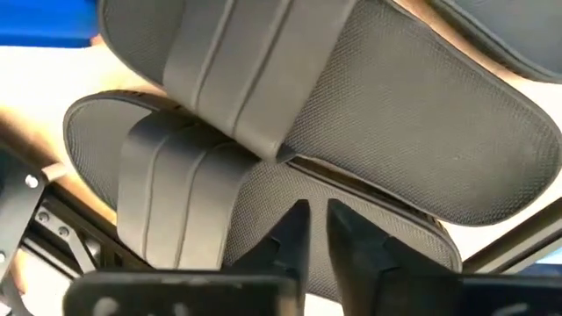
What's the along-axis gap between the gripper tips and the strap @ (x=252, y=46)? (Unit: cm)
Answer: 4.9 cm.
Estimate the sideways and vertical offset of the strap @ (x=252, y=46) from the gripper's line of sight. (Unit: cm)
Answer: 2.5 cm to the left, 6.0 cm up.
